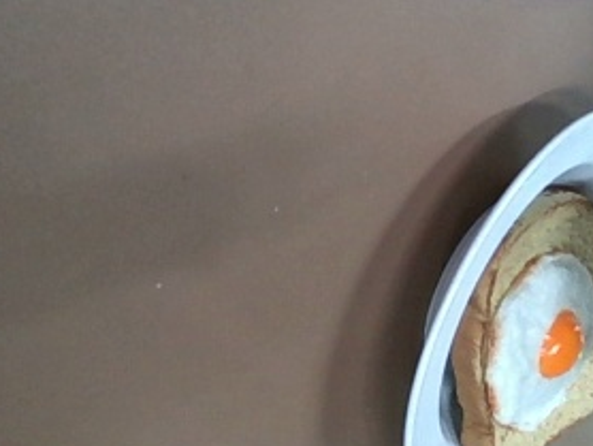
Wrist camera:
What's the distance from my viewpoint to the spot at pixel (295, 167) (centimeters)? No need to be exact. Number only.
28
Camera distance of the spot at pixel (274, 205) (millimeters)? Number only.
282
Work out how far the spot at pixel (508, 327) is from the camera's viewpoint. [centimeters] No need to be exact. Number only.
39
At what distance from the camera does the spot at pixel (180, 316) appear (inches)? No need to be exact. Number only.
11
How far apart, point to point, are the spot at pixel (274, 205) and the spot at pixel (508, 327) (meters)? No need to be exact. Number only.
0.16
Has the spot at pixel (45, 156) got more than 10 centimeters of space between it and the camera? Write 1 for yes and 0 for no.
1
